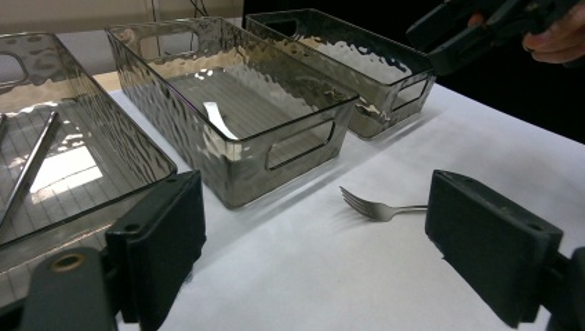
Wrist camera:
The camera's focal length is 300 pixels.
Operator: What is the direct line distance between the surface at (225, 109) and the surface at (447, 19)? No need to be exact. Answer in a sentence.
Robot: The real-world distance between the surface at (225, 109) and the surface at (447, 19) is approximately 262 mm.
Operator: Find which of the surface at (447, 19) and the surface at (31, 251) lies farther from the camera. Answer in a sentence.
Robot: Given the surface at (447, 19) and the surface at (31, 251), the farther one from the lens is the surface at (447, 19).
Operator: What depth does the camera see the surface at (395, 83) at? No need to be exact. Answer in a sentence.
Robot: Looking through the camera, the surface at (395, 83) is about 333 mm away.
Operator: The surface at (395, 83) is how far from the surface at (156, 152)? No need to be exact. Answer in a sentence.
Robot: The 3D distance between the surface at (156, 152) and the surface at (395, 83) comes to 260 mm.
